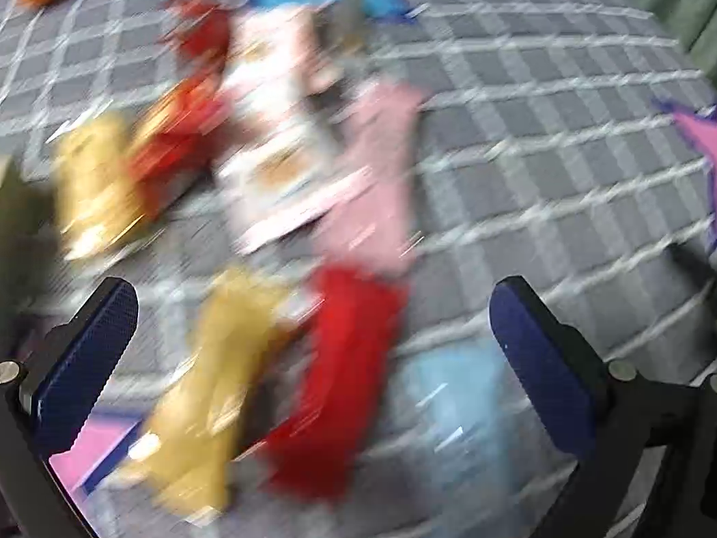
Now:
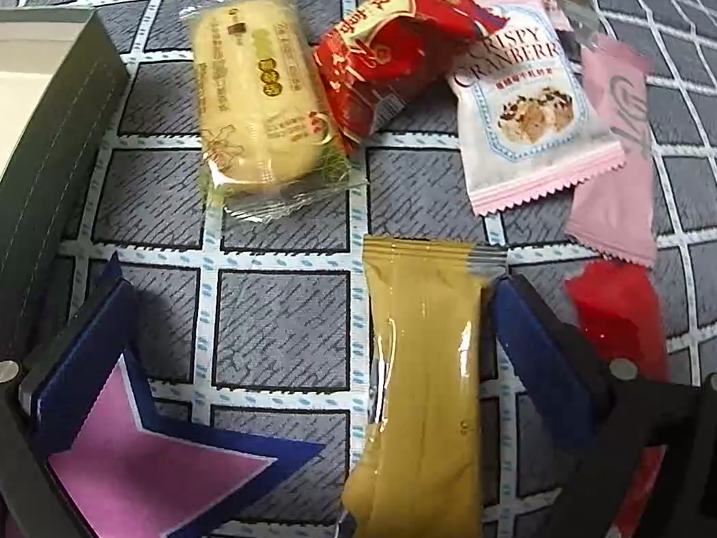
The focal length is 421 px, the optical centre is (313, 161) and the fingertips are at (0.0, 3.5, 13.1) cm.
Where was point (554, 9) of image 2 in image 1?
[318, 71]
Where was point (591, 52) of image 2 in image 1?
[355, 99]
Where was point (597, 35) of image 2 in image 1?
[365, 81]
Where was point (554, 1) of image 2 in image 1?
[325, 62]
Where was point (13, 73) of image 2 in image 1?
out of view
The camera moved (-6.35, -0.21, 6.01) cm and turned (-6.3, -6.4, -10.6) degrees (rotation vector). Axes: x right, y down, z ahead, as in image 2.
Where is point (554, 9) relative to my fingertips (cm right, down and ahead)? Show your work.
In image 1: (318, 71)
Lens distortion: too large to triangulate
Estimated depth ~ 14.6 cm
Right of the camera ~ 10.1 cm
Down from the camera ~ -6.4 cm
From the fingertips = (right, down, depth) - fingertips = (10.1, -6.4, 14.6) - (0.0, 3.5, 13.1) = (10.1, -9.9, 1.5) cm
Between the fingers? no
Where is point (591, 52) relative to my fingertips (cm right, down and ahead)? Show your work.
In image 1: (355, 99)
Lens distortion: too large to triangulate
Estimated depth ~ 14.2 cm
Right of the camera ~ 11.5 cm
Down from the camera ~ -4.5 cm
From the fingertips = (right, down, depth) - fingertips = (11.5, -4.5, 14.2) - (0.0, 3.5, 13.1) = (11.5, -8.0, 1.1) cm
Between the fingers? no
